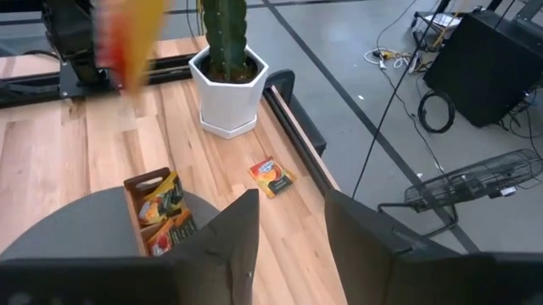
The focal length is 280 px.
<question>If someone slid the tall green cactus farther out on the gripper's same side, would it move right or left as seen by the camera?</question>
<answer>left</answer>
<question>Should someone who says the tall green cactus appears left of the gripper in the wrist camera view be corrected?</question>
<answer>no</answer>
